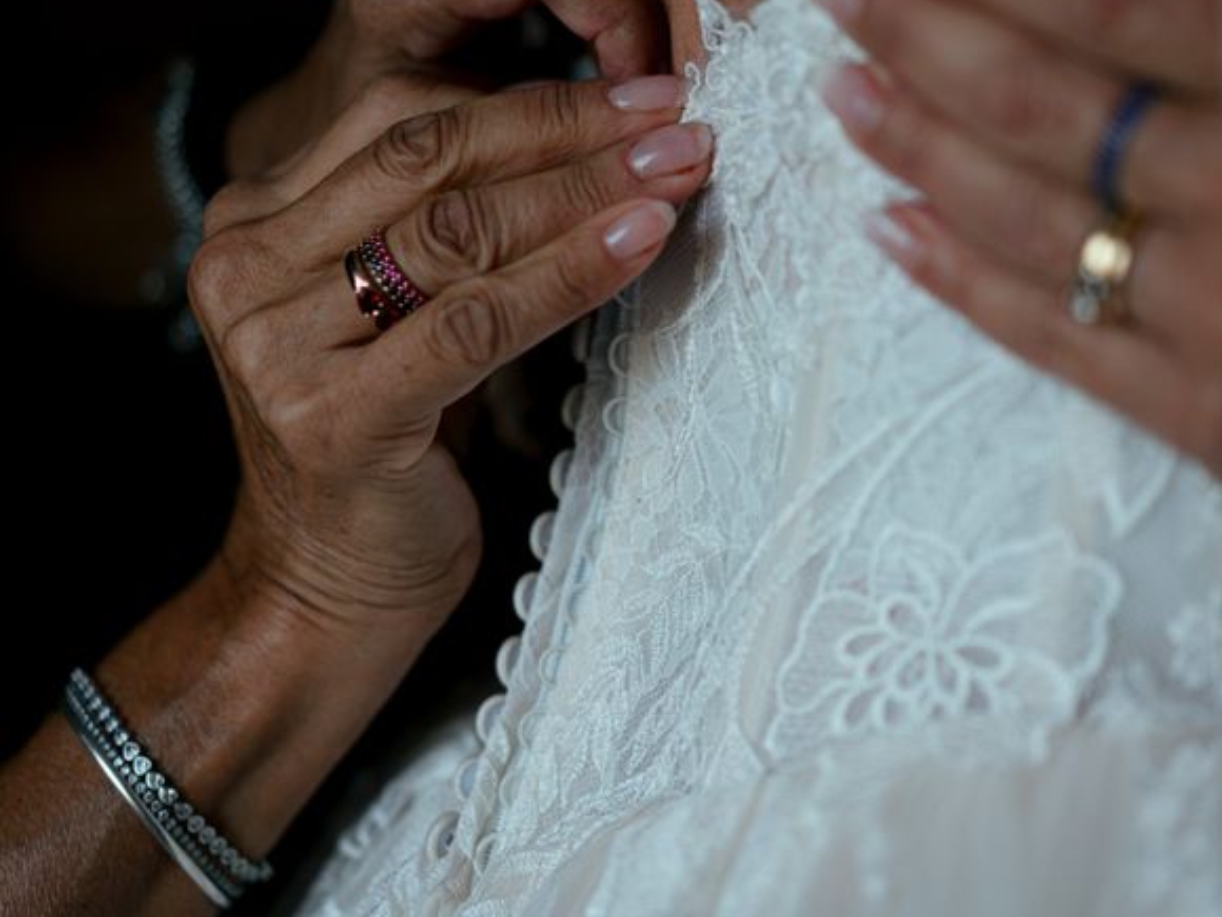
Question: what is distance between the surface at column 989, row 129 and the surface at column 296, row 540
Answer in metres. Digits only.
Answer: 0.21

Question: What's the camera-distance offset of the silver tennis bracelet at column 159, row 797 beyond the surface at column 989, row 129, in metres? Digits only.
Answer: 0.16

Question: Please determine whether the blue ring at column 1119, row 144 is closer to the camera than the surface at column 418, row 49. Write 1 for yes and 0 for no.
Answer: 1

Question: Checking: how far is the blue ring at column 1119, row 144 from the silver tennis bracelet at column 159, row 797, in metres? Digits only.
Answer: 0.27

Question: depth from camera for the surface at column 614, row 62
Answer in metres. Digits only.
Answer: 0.51

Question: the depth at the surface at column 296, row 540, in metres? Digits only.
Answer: 0.54

